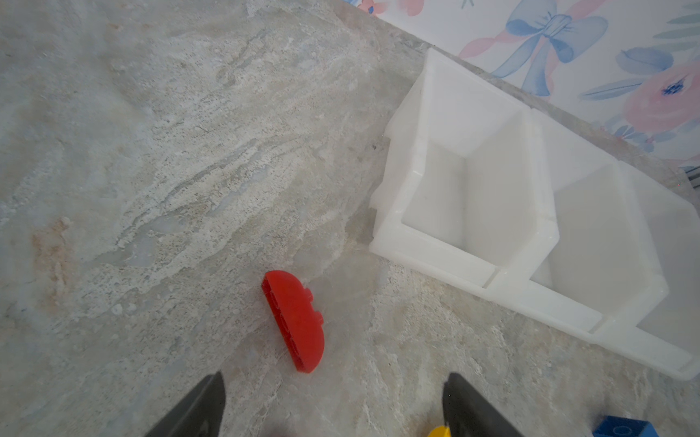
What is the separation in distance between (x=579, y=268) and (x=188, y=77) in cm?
42.7

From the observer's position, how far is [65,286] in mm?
156

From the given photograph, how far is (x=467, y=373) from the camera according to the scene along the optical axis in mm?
236

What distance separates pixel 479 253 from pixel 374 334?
0.409 feet

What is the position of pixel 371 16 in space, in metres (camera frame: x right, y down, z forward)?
(0.029, -0.268, 0.405)

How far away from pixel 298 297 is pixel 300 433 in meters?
0.08

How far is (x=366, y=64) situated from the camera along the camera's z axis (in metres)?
0.36

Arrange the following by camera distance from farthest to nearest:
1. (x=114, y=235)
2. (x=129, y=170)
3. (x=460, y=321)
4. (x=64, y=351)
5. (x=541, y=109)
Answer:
1. (x=541, y=109)
2. (x=460, y=321)
3. (x=129, y=170)
4. (x=114, y=235)
5. (x=64, y=351)

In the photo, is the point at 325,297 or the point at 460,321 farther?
the point at 460,321

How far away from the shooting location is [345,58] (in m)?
0.34

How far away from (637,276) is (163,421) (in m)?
0.35

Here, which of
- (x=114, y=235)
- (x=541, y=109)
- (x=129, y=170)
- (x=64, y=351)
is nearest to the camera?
(x=64, y=351)

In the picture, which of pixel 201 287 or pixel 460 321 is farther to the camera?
pixel 460 321

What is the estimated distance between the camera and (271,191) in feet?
0.77

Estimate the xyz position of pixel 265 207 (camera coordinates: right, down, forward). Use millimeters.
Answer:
(-72, -8, 226)

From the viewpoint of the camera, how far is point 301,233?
0.23m

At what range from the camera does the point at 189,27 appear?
27.3 cm

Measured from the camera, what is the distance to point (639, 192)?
33.3 cm

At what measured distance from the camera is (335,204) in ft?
0.83

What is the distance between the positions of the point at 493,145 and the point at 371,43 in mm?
204

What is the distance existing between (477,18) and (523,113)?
241 millimetres

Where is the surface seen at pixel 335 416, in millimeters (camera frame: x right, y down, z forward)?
(-10, 129, 184)

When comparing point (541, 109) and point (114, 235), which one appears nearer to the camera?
point (114, 235)
